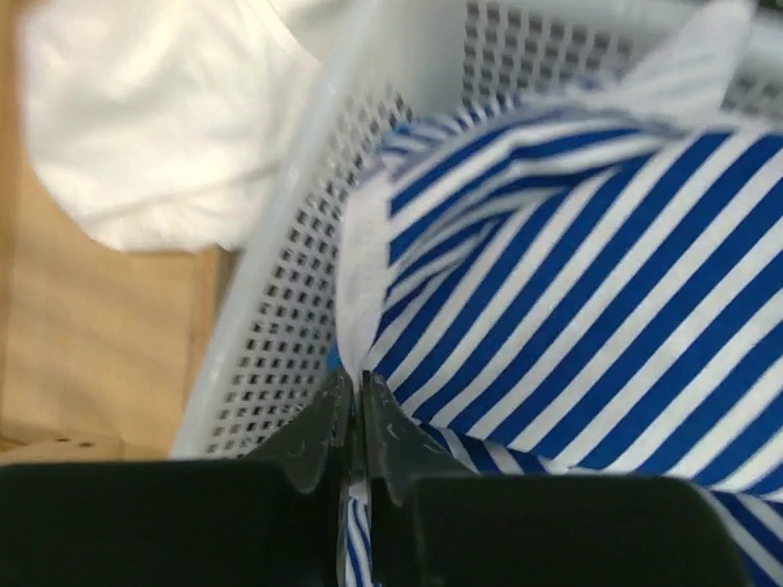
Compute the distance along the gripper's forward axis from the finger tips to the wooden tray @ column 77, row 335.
16.6 centimeters.

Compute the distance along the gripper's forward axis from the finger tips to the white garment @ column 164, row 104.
20.2 centimeters.

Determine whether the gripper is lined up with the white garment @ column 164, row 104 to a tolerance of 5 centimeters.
No.

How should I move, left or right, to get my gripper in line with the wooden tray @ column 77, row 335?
Left.

